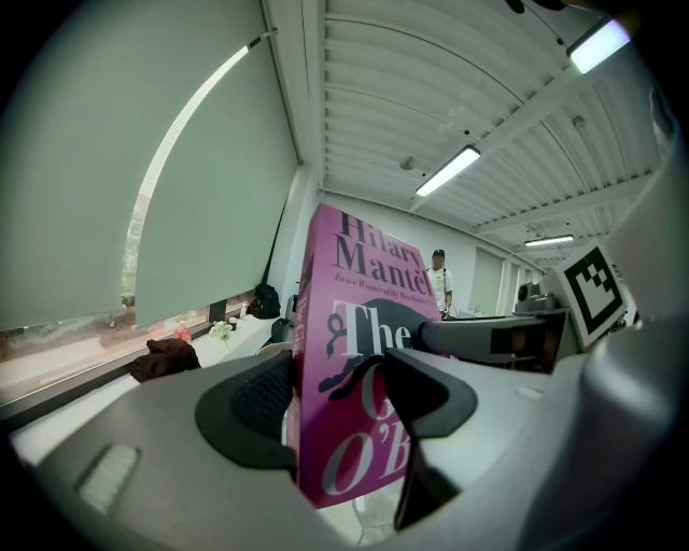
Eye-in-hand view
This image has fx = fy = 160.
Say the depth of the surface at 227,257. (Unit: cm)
108.9 cm
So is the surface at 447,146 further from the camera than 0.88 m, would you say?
yes
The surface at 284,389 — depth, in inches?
2.8 in
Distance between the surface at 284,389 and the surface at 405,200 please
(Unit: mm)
3725 mm
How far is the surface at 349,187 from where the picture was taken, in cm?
305.9 cm
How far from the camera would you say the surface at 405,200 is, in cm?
312.6 cm
